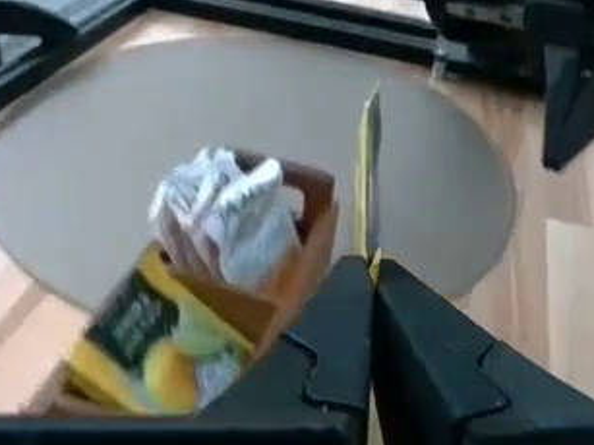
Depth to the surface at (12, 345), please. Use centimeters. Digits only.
31.9

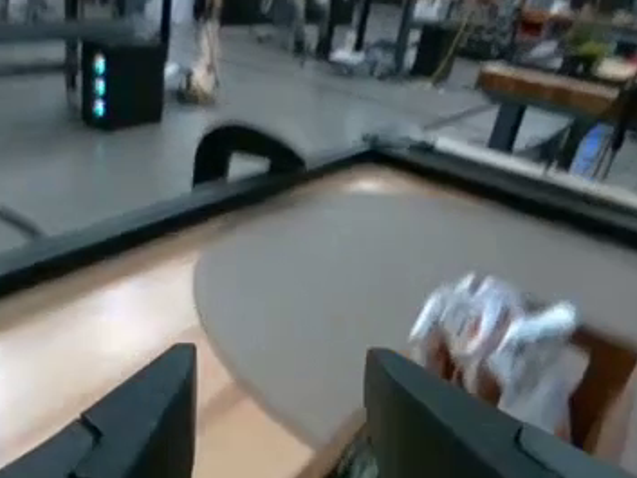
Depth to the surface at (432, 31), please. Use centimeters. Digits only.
515.6

